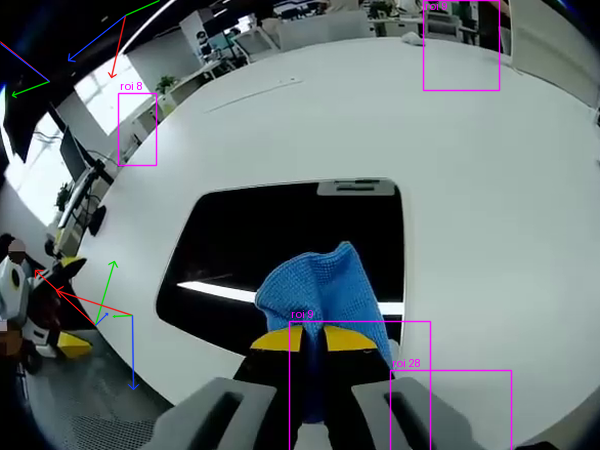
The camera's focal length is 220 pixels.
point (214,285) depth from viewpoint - 6.9 inches
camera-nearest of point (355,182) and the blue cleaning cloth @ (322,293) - the blue cleaning cloth @ (322,293)
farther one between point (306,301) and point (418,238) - point (418,238)
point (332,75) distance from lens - 15.3 inches
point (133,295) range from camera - 8.2 inches
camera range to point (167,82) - 113.5 inches
